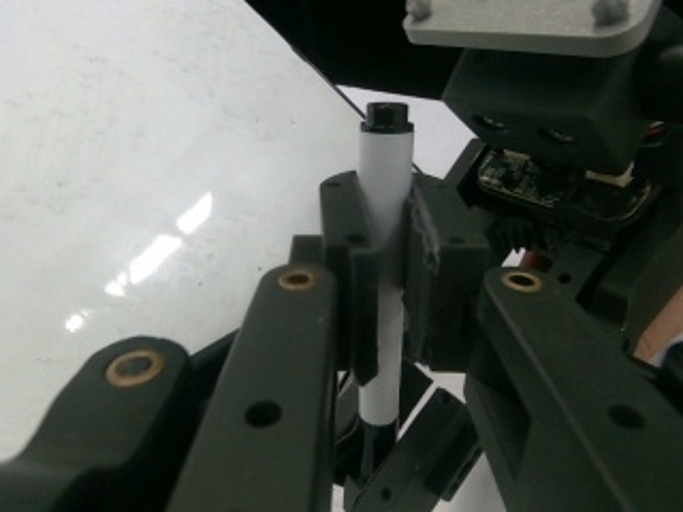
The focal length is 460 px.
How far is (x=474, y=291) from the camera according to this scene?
8.7 centimetres

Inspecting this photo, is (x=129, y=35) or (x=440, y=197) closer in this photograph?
(x=440, y=197)

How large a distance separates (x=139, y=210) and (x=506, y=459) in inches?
7.70

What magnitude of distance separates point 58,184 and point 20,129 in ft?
0.097

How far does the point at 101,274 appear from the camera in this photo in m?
0.199

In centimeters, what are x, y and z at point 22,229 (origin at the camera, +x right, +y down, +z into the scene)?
(-13.0, -1.1, 19.0)

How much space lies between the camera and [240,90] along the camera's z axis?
10.73 inches

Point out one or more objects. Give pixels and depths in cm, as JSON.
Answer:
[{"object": "white barrel", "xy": [385, 203], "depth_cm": 10.5}]

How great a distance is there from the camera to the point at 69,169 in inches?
8.18

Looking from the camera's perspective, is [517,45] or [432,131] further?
[432,131]

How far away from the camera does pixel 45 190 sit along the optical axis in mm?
200

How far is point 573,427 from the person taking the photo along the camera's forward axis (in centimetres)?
5.1

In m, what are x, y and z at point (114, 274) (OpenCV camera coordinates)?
(-0.098, 0.008, 0.201)

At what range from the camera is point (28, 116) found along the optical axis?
20.7 cm

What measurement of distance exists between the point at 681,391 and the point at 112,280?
20.0 centimetres

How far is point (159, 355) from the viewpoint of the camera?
67 millimetres

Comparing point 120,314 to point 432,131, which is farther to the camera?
point 432,131

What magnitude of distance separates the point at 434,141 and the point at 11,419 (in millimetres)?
378
